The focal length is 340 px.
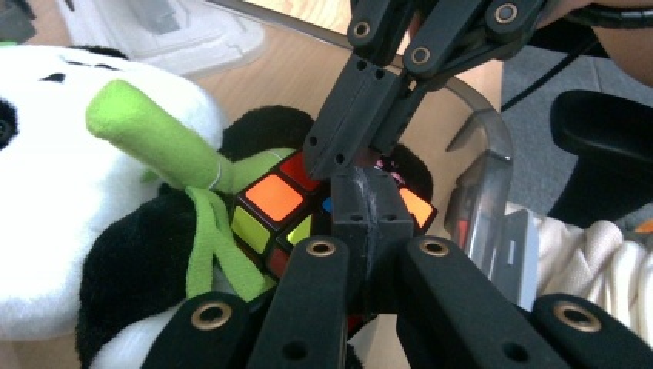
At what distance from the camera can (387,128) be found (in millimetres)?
111

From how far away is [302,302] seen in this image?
5.7 centimetres

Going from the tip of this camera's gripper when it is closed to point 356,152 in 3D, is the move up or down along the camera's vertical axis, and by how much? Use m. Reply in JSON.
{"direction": "up", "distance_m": 0.018}

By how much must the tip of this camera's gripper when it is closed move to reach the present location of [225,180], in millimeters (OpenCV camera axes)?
(-45, -9, 4)

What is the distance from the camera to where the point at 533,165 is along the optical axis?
1.128 metres

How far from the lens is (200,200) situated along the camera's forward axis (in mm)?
104

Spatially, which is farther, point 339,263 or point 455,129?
point 455,129

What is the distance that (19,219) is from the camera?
9.7 cm

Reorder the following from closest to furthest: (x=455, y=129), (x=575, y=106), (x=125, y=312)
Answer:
1. (x=125, y=312)
2. (x=455, y=129)
3. (x=575, y=106)

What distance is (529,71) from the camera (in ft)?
4.478

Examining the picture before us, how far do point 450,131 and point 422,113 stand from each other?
15mm

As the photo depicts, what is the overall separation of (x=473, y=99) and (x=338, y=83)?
6.8cm

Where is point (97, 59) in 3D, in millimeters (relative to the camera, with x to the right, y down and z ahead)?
(-90, -50, 131)

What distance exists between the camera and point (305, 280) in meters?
0.062

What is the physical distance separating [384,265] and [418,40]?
0.215ft

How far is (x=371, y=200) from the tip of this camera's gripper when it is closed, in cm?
3.0

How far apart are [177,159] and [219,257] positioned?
0.032 metres

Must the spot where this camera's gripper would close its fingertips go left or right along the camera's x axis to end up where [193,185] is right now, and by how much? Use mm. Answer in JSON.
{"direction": "left", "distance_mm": 53}

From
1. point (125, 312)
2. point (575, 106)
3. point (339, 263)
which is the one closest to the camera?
point (339, 263)

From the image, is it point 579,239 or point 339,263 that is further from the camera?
point 579,239

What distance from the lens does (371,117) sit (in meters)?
0.104

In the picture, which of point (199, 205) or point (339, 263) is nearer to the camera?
point (339, 263)

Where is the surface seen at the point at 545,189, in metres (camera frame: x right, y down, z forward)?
(0.713, 0.016, 1.079)

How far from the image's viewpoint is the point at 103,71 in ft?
0.413

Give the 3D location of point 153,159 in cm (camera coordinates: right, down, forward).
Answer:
(-4.9, -0.7, 9.4)

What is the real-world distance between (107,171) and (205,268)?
49mm

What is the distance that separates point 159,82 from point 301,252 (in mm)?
106
